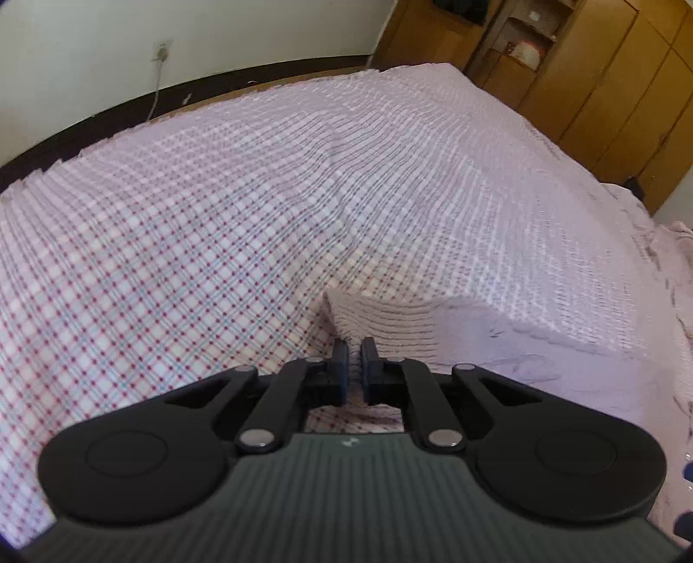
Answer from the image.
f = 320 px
camera depth of pixel x=595, y=263 (cm):
43.4
range to pixel x=179, y=283 (cm):
14.8
viewer distance to pixel x=358, y=409 (cm):
14.5
pixel x=210, y=334 compared to pixel x=542, y=120, nearer:
pixel x=210, y=334
pixel x=196, y=177 camera depth (cm):
19.2
